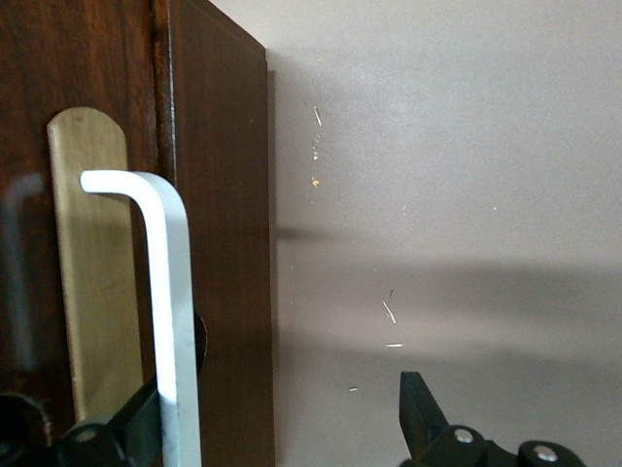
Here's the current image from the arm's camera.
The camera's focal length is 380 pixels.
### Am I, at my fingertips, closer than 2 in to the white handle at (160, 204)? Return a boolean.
false

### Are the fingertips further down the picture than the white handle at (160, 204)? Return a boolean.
true

